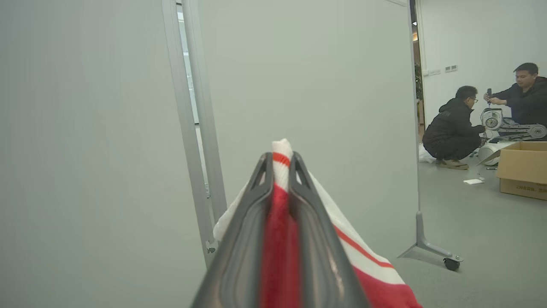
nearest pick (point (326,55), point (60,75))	point (60,75)
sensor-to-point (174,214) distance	493 millimetres
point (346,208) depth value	794 millimetres
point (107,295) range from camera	421 millimetres
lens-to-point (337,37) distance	709 millimetres
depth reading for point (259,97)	584 millimetres
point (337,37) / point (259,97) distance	373 millimetres
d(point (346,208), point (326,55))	556 millimetres
